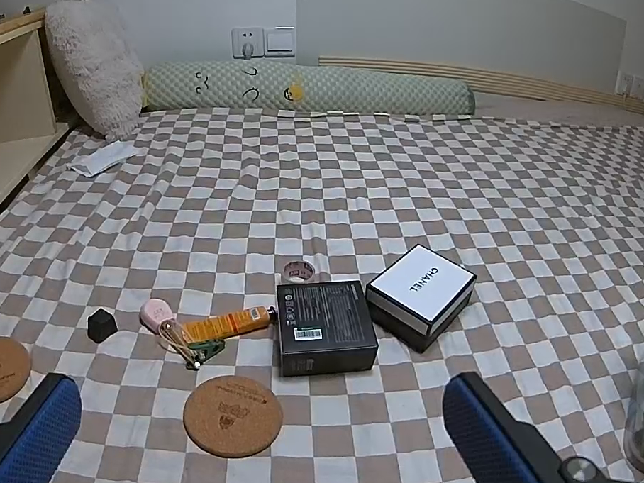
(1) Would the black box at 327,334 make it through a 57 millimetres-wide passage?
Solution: no
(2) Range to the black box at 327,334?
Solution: 17.5 inches
